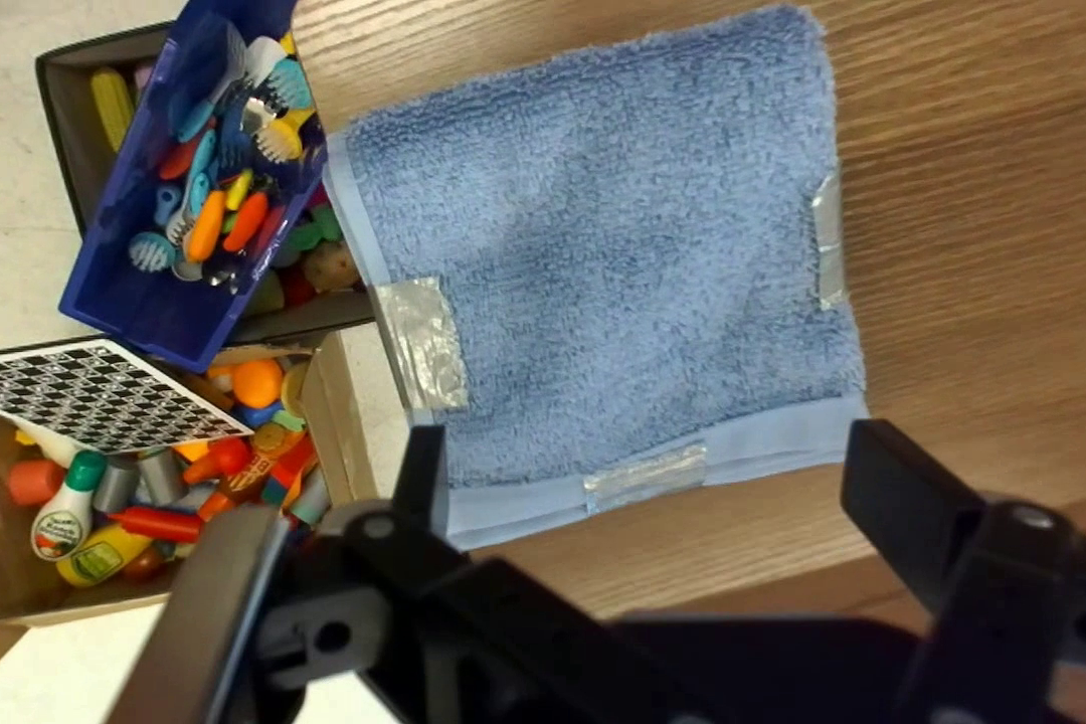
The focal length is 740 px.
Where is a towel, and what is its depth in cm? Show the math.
Position in the image: (590, 184)
Edge pixels: (562, 55), (655, 455)
Span in pixels = sqrt((655 - 562)^2 + (455 - 55)^2) = 411 px
Actual span: about 13.7 cm
Depth = focal length * actual span / span in pixels = 740 * 13.7 / 411 = 24.7 cm
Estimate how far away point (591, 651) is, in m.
0.080
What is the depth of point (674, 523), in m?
0.308
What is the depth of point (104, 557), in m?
0.928
